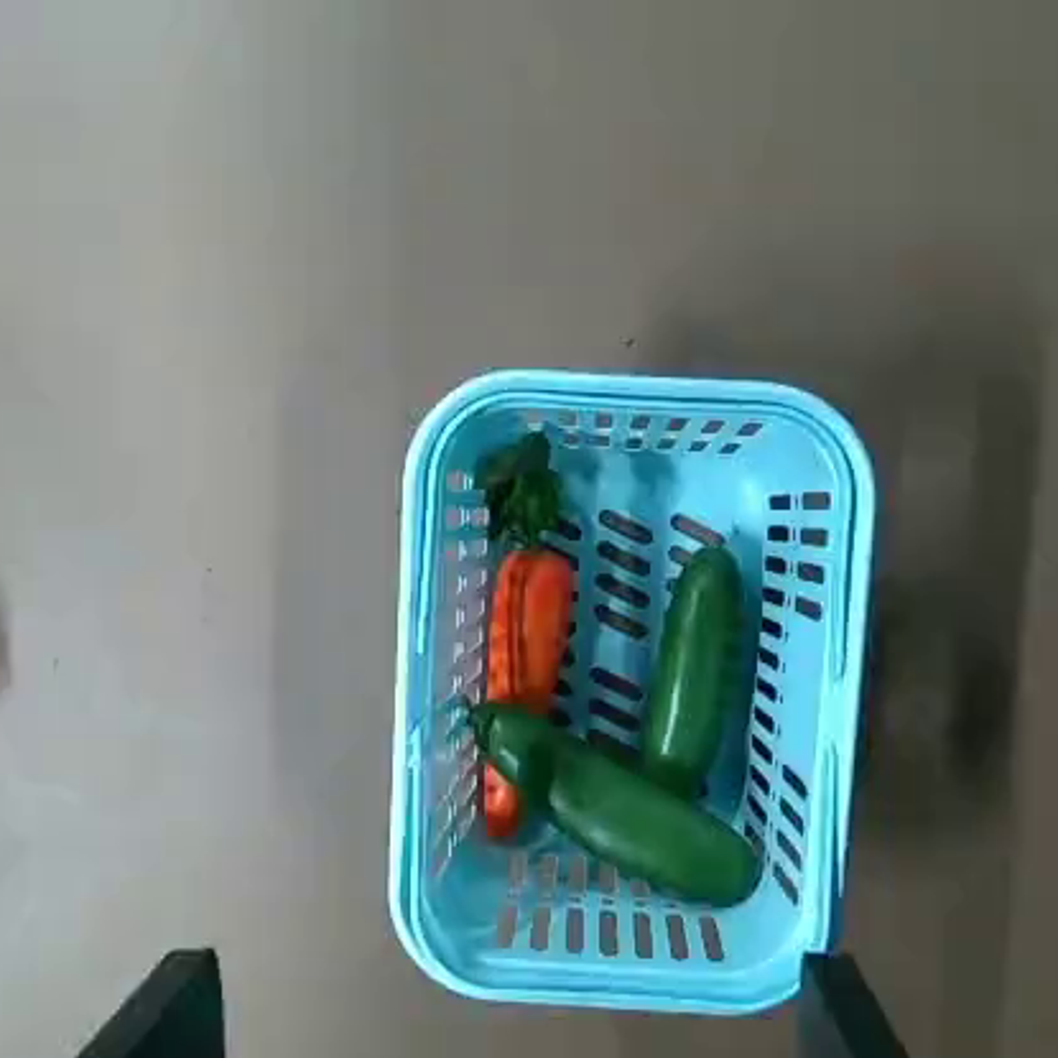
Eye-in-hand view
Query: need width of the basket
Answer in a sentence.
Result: The estimated width of the basket is 20.0 centimetres.
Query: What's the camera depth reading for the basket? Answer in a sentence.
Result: From the lens, the basket is about 44.7 centimetres away.
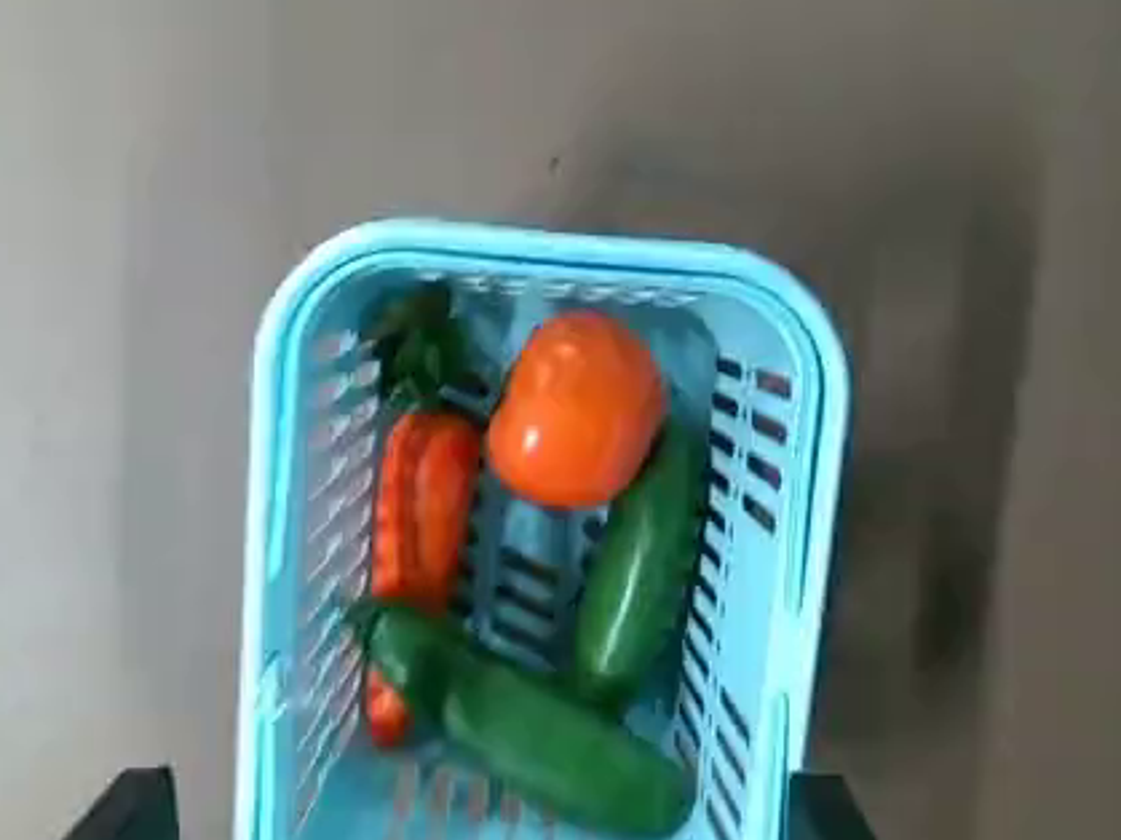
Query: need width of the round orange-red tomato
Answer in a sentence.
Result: The estimated width of the round orange-red tomato is 6.8 centimetres.
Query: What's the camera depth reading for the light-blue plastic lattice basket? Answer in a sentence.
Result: From the lens, the light-blue plastic lattice basket is about 37.6 centimetres away.
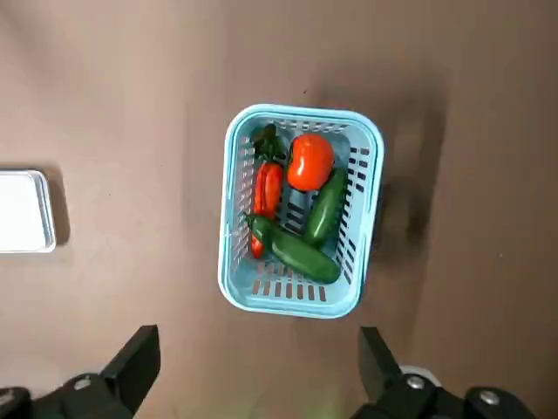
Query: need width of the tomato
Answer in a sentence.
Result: The estimated width of the tomato is 6.7 centimetres.
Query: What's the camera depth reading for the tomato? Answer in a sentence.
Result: From the lens, the tomato is about 49.4 centimetres away.
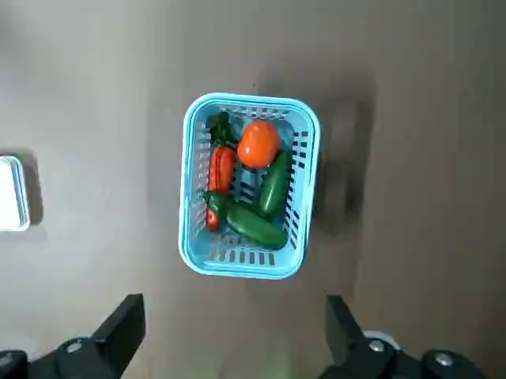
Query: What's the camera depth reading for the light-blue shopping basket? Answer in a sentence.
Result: From the lens, the light-blue shopping basket is about 43.6 centimetres away.
